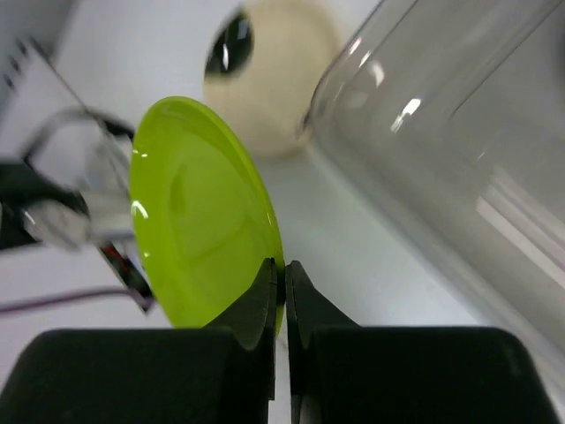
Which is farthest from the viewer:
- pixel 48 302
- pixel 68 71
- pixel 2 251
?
pixel 48 302

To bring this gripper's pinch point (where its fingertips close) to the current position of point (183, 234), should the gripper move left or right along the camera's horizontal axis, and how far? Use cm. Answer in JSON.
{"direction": "left", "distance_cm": 6.7}

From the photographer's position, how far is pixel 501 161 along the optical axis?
0.867 ft

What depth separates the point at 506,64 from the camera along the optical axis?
0.260 meters

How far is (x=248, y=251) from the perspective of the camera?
0.177 metres

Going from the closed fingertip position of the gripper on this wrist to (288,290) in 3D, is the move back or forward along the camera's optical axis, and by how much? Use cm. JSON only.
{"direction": "back", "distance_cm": 4.0}

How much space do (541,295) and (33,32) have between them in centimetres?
72.9

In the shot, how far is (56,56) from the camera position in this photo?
19.35 inches

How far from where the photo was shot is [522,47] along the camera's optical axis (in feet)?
0.835

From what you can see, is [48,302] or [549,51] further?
[48,302]

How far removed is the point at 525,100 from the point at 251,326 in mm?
279

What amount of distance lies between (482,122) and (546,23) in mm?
77

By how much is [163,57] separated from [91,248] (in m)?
0.270

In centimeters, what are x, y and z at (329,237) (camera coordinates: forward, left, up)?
(32.9, -3.8, -2.0)

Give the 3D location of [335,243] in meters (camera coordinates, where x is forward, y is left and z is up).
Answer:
(0.326, -0.043, -0.025)

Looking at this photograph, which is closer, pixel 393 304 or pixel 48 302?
pixel 393 304

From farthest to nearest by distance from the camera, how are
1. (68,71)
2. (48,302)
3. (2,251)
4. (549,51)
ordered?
(48,302)
(68,71)
(2,251)
(549,51)

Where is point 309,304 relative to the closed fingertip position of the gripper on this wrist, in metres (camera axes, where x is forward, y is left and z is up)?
(-0.055, -0.008, -0.002)

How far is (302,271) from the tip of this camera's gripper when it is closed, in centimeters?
2.2

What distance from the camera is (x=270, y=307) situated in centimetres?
9.4

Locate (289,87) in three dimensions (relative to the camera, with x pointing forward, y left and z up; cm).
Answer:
(33.4, 0.0, 12.5)

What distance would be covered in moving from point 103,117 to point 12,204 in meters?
0.207

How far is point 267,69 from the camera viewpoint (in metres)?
0.344

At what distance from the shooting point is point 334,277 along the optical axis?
329 mm

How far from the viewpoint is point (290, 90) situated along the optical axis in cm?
33.4

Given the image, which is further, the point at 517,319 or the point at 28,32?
the point at 28,32
